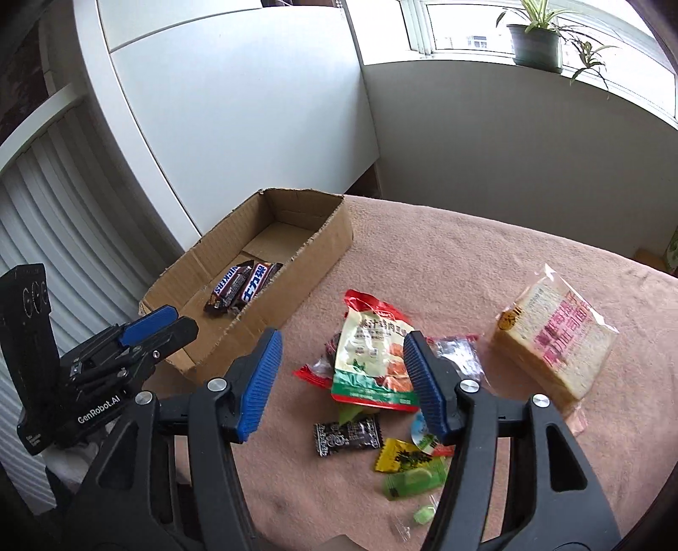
Query: What distance separates the spot at (510, 219) from the spot at (224, 215)? [mm]
Result: 781
Query: is the spot at (224, 215) closer than 800 millimeters to the camera
True or false?
Result: True.
Query: Next: depth of the spot at (493, 205) minus depth of the spot at (430, 374). [mm]
Result: 606
Query: If I drew a straight line from the spot at (493, 205) to the spot at (430, 374), how long would it be? [mm]
Result: 782
Query: How far off is the spot at (510, 219) from whoever took this picture? [mm]
Result: 679
Query: From the viewpoint of this shot, is the spot at (412, 268) under 100 millimeters away? True or false?
Result: False.
Query: Distance of the spot at (479, 92) from the lens? [mm]
Result: 482
